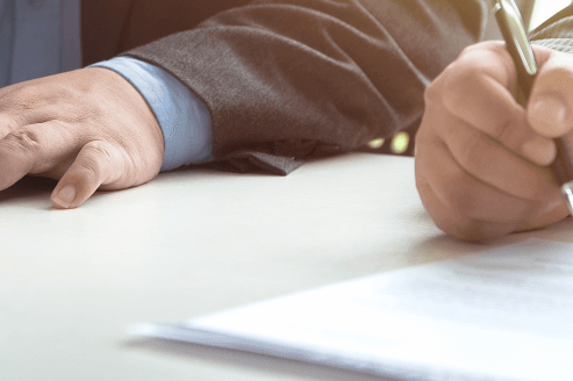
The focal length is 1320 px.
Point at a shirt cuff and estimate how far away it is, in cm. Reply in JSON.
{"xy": [170, 110], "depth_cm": 73.0}
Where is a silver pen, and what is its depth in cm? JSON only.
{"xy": [521, 93], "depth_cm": 56.6}
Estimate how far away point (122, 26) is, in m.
0.921
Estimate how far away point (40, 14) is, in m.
0.941
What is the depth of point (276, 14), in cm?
80.0
